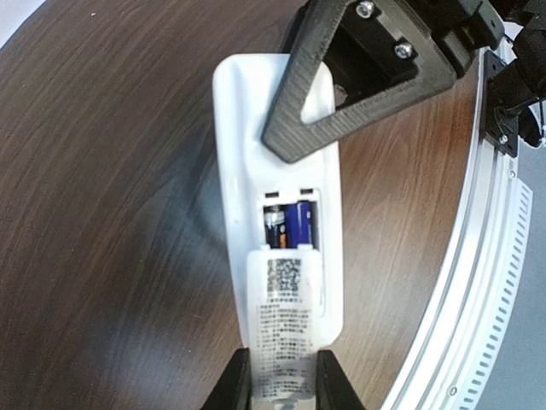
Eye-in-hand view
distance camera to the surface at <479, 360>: 24 cm.
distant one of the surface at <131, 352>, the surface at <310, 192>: The surface at <131, 352>.
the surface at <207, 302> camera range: 23 cm.
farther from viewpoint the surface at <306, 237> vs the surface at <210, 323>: The surface at <210, 323>.
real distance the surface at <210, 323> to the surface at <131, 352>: 8 cm.
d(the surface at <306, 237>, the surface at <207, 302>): 15 cm.
